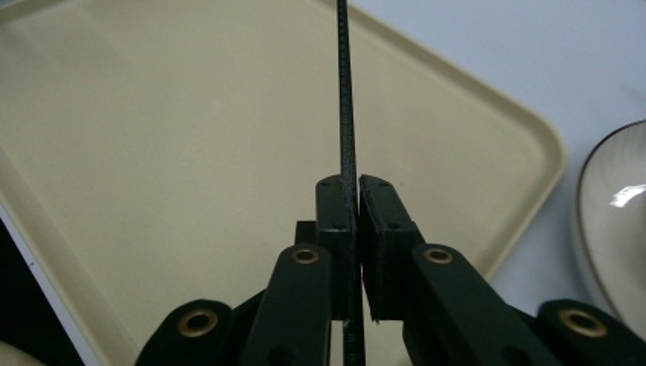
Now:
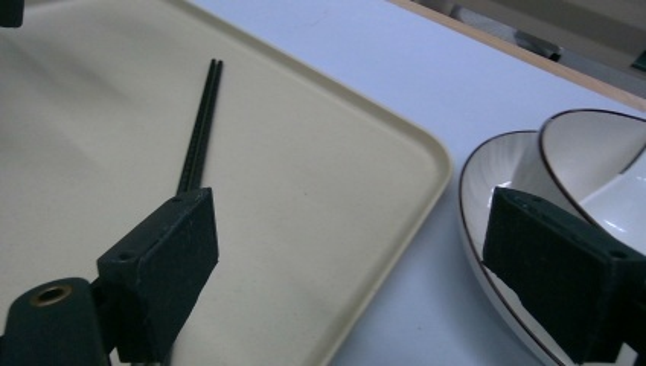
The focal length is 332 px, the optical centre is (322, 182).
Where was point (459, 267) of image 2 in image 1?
[564, 270]
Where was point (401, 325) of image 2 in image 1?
hidden
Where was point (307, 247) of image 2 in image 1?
hidden
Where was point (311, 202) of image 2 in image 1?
[409, 192]
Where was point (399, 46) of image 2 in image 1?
[504, 1]
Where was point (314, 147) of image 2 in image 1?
[411, 131]
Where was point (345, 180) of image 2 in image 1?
[443, 169]
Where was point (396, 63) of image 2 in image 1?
[500, 24]
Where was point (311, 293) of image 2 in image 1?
hidden
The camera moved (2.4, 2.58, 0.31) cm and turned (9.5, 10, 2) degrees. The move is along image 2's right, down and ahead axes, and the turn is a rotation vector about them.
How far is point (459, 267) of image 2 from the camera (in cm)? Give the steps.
Match in image 1: (564, 270)
Lens distortion: small
Without the rotation = (564, 270) rotated by (-9.5, -10, -2) degrees = (498, 312)
Disparity in y = 312 − 267 = 45 px
Pixels from centre = 312 − 182 = 130 px
Depth = (focal length × move down − pixels from centre × move ahead) ÷ disparity = (332 × 2.58 − 130 × 0.31) ÷ 45 = (856.56 − 40.3) ÷ 45 = 816.26 ÷ 45 = 18.1 cm
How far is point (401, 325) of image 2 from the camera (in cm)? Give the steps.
Match in image 1: hidden, so can't triangulate
Depth ≈ 15.8 cm
